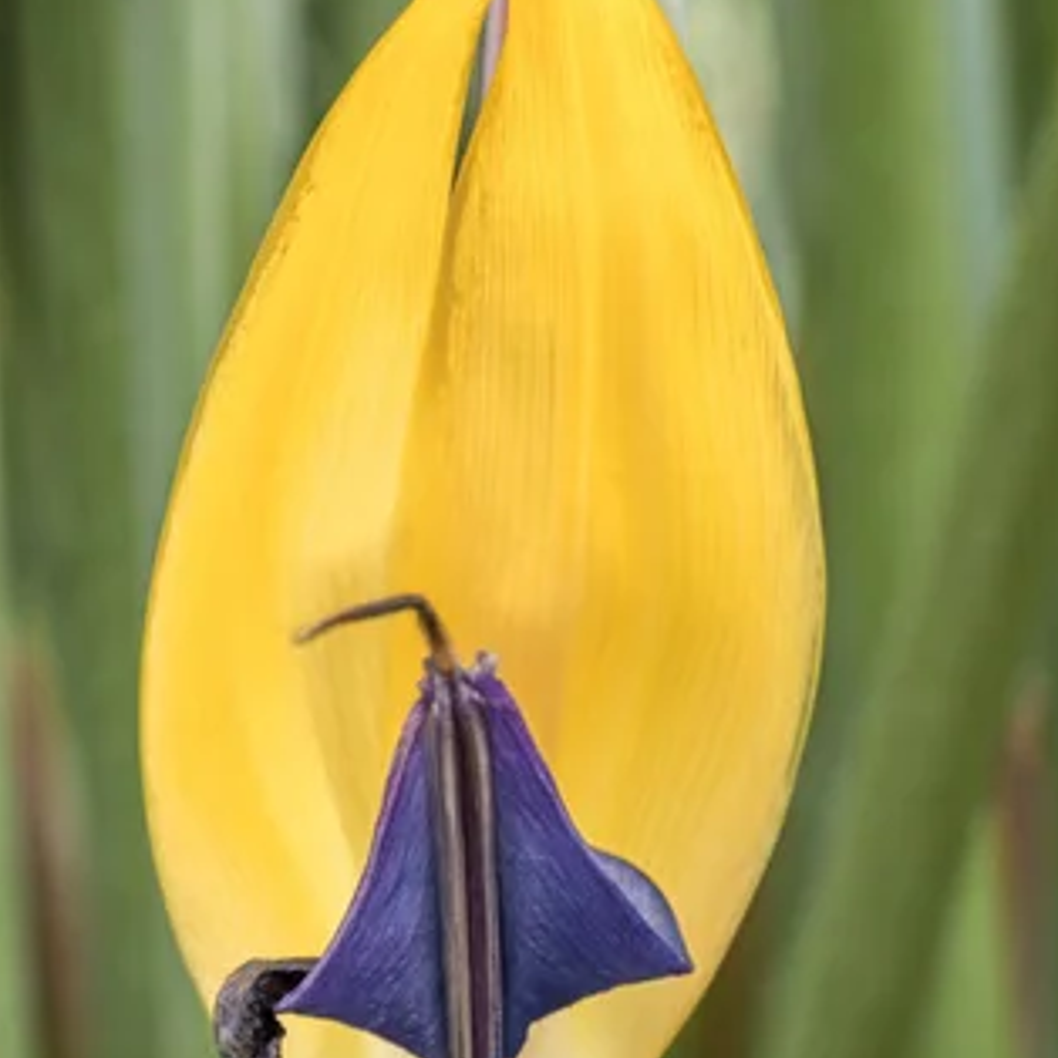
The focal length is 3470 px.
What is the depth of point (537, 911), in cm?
22.1
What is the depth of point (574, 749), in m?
0.242
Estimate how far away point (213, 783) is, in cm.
24.0
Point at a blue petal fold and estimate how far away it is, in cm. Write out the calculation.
Location: (537, 901)
Edges: (281, 1012), (581, 840)
Size in the image = √((581 − 281)² + (1012 − 840)²) = 346 px
True size ≈ 2.2 cm
Distance = focal length × true size ÷ size in the image = 3470 × 2.2 ÷ 346 = 22.1 cm
